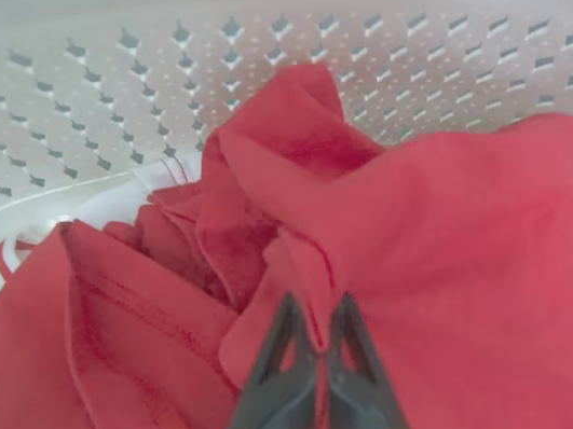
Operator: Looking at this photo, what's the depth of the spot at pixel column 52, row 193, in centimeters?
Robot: 22.4 cm
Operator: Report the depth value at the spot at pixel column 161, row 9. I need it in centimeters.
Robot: 16.0 cm
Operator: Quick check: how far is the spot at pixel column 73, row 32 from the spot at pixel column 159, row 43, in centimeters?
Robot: 2.5 cm
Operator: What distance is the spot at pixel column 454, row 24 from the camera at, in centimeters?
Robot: 18.1 cm
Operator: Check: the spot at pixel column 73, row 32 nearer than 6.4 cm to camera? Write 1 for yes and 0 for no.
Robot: 0
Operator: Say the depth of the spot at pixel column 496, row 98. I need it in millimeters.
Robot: 205 mm
